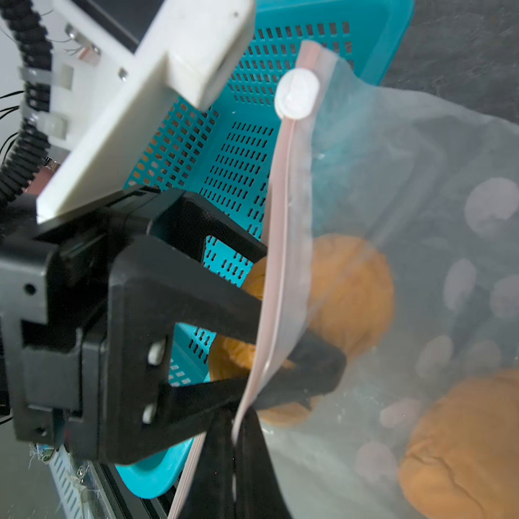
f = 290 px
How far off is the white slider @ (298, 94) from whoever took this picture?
About 9.9 cm
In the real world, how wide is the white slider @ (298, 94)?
About 1.4 cm
